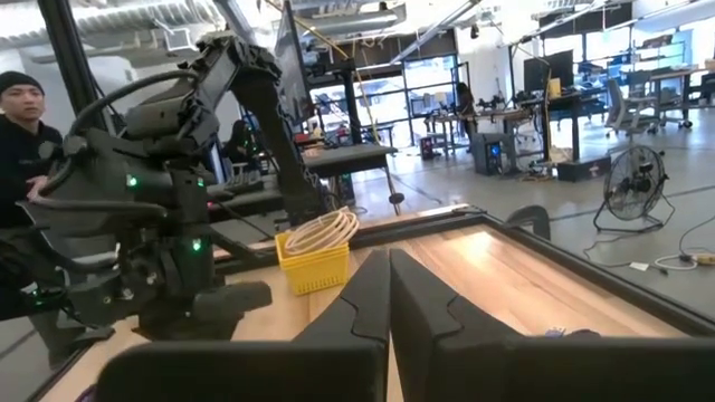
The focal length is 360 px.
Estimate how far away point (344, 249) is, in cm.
59.8
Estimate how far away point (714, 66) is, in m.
4.332
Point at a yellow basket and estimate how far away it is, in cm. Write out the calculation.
Position in the image: (316, 269)
Edges: (281, 265), (349, 253)
Apparent size = sqrt((349 - 281)^2 + (265 - 253)^2) = 69 px
Actual size ≈ 11.2 cm
Depth = focal length * actual size / apparent size = 360 * 11.2 / 69 = 58.4 cm
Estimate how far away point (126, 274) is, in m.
0.277
